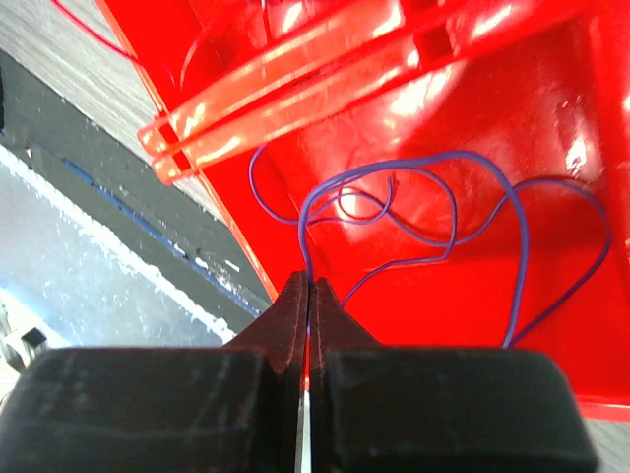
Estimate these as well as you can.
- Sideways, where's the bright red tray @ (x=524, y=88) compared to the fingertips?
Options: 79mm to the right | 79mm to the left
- 79mm to the right
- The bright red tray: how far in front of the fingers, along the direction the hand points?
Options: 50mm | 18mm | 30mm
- 50mm
